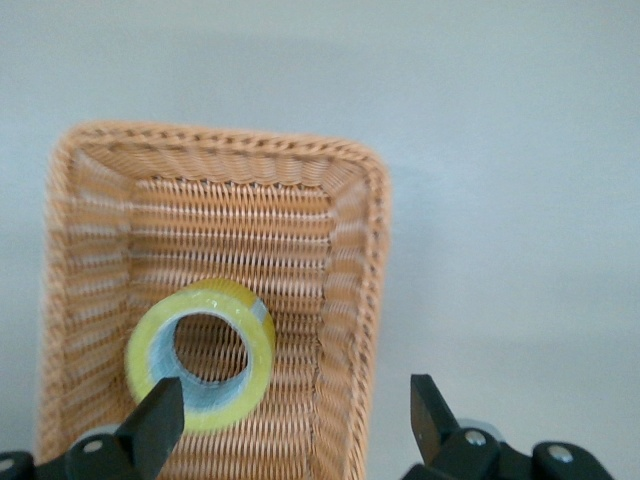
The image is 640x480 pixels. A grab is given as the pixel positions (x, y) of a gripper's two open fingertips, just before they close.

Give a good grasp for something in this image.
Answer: [[219, 336], [269, 279]]

